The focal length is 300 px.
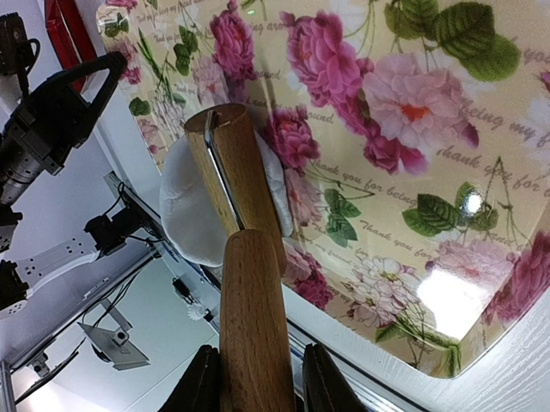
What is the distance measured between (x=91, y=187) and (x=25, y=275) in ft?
1.249

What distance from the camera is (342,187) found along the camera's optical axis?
0.125 meters

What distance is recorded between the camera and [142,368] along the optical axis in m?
1.494

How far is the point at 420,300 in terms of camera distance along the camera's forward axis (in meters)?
0.129

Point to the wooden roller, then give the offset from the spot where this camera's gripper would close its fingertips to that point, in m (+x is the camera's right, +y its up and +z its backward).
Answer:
(245, 258), offset (-0.012, 0.030, -0.026)

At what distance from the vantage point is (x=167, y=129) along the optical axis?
0.763 feet

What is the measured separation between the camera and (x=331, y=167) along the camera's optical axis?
4.81 inches

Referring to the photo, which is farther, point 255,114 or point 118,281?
point 118,281

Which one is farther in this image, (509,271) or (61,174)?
(61,174)

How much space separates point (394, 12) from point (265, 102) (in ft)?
0.239

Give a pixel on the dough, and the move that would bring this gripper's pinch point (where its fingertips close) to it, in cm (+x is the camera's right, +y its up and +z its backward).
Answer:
(185, 215), offset (-4.8, 4.7, -6.5)

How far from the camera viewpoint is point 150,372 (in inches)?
60.33

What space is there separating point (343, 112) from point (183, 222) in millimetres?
104

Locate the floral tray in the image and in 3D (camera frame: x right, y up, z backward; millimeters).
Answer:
(388, 129), at (39, 26, -90)

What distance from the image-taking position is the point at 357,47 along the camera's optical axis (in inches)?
3.09

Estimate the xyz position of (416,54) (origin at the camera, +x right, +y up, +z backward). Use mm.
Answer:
(40, 42, -67)

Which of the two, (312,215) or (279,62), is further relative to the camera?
(312,215)

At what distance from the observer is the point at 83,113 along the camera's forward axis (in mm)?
220

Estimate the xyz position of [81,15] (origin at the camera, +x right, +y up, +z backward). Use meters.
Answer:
(-0.213, 0.218, -0.241)

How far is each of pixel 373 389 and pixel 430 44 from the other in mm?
303
